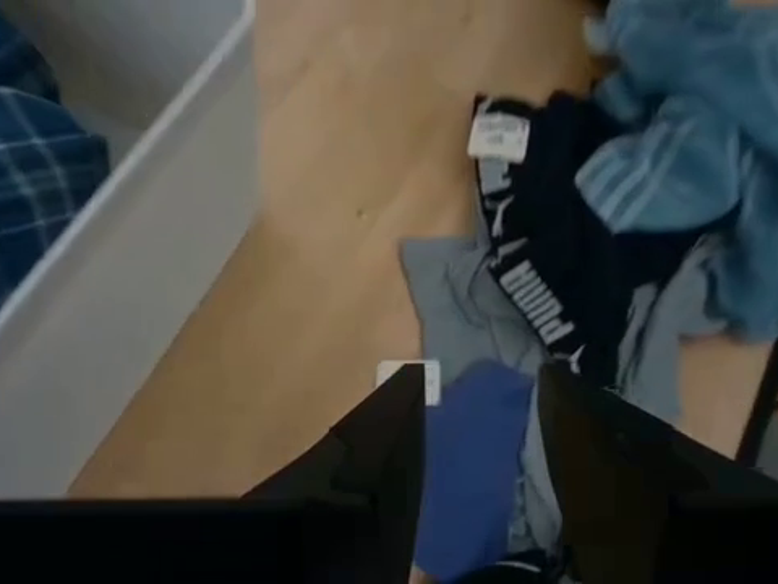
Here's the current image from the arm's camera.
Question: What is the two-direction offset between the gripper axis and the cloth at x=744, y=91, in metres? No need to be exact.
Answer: right 0.23m / up 0.07m

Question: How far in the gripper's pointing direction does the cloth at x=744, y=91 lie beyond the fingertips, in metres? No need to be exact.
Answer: 0.34m

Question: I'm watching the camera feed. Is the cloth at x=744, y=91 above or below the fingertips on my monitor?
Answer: above

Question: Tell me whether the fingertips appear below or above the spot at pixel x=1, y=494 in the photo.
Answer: above

